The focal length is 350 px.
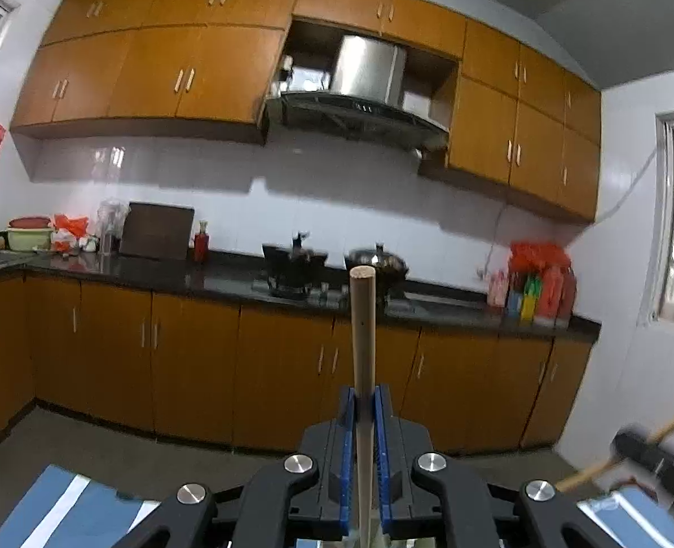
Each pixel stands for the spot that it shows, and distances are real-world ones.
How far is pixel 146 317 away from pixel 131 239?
66.5cm

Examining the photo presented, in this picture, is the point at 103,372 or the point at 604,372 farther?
the point at 604,372

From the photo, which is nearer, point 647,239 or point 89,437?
point 89,437

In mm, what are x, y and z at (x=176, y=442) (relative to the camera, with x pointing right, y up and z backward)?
(-775, -767, -1381)

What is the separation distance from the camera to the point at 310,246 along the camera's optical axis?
1.908 m

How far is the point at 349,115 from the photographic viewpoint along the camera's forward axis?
1476 millimetres

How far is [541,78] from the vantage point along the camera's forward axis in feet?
5.223

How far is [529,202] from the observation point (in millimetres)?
1874

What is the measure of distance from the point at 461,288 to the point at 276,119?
145.7cm

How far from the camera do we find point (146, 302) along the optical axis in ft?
4.158

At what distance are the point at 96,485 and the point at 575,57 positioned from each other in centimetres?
288.1

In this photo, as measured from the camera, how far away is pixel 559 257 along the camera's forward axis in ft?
6.254

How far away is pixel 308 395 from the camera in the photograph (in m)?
1.417

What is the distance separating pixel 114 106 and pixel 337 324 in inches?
60.42

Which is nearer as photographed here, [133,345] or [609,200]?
[133,345]

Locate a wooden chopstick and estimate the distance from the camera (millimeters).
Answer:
[364, 337], 102 millimeters

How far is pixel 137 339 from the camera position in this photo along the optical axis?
1.279 meters

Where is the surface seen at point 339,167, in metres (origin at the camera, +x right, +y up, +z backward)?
(0.010, 0.593, -1.887)
